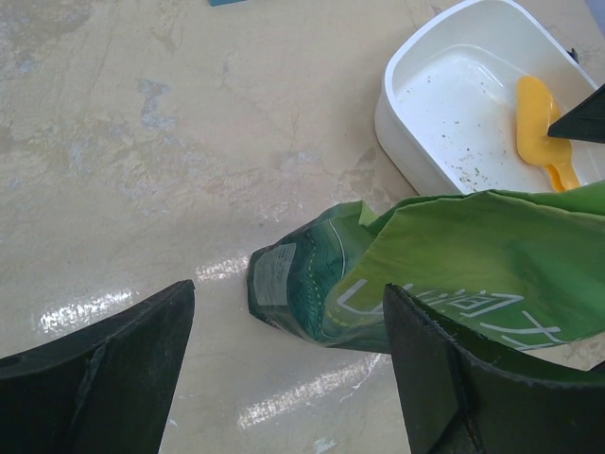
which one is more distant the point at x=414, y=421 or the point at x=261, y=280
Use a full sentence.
Out of the point at x=414, y=421 and the point at x=261, y=280, the one further from the camera is the point at x=261, y=280.
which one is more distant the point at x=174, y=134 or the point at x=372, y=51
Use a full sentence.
Out of the point at x=174, y=134 and the point at x=372, y=51, the one further from the camera is the point at x=372, y=51.
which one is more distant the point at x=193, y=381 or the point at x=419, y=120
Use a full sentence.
Out of the point at x=193, y=381 and the point at x=419, y=120, the one further from the camera is the point at x=419, y=120.
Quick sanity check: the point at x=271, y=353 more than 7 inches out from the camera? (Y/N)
Y
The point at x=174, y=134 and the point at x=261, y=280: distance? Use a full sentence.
As the crow flies, the point at x=174, y=134 to the point at x=261, y=280 is 7.1 inches.
